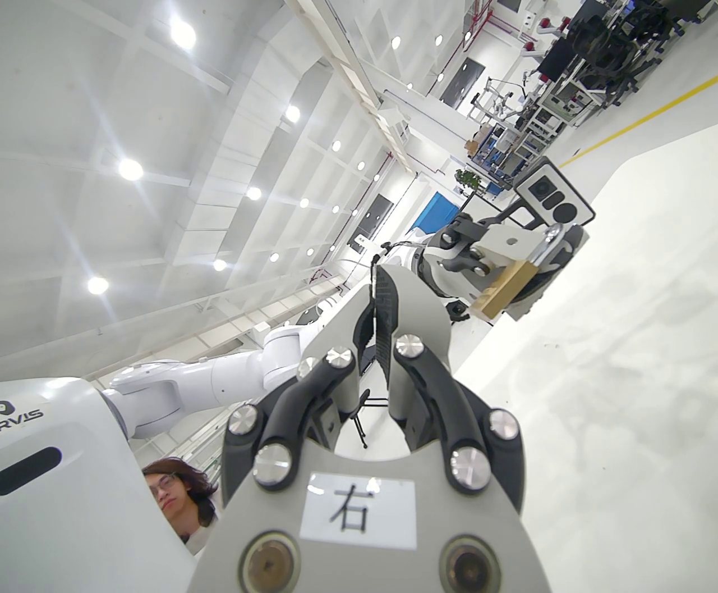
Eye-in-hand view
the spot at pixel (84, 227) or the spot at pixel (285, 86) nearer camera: spot at pixel (84, 227)
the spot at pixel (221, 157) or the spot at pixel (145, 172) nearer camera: spot at pixel (145, 172)
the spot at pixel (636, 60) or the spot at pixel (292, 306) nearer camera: spot at pixel (636, 60)
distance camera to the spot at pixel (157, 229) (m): 2.98
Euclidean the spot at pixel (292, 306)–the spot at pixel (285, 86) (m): 4.37
